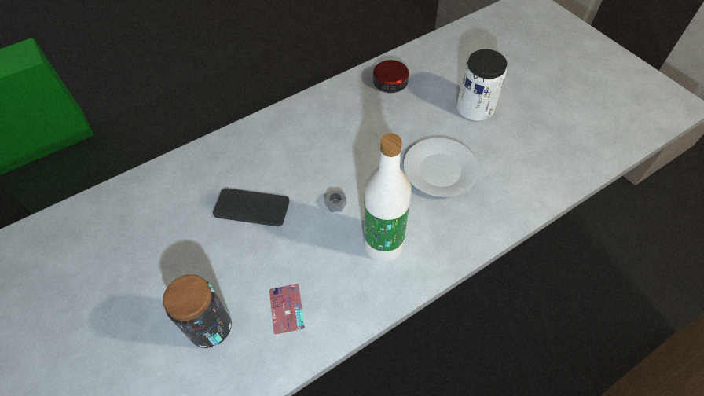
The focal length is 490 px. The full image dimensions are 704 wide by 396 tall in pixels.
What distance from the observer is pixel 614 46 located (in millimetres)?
1244

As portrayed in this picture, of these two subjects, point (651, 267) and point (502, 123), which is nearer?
point (502, 123)

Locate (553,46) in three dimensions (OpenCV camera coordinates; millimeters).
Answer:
(518, -389, 1248)

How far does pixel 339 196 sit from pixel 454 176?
24.7 cm

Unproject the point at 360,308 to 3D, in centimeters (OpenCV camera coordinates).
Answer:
(1.5, 19.7, 86.4)

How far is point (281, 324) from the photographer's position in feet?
2.786

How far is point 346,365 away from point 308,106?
0.841 metres

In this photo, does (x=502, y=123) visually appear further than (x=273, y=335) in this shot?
Yes

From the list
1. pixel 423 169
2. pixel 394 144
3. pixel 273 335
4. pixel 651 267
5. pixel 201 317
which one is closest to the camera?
pixel 394 144

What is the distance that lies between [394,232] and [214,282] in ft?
1.142

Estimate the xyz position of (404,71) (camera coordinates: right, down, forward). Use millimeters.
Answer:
(124, -300, 1155)

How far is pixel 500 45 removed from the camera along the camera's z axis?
4.119 ft

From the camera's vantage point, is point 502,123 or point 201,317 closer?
point 201,317

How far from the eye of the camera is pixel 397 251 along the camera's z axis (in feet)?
2.941

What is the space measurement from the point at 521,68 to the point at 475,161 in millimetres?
343

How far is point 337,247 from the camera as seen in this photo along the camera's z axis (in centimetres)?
93.3

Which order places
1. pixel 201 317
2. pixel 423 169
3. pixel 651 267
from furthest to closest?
pixel 651 267
pixel 423 169
pixel 201 317

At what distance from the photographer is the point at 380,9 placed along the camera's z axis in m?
2.550

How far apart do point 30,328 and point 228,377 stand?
0.372 meters

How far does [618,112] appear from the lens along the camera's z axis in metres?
1.116

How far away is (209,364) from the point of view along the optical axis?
0.814m

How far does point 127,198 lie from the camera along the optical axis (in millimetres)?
1007

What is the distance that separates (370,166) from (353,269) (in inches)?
9.66
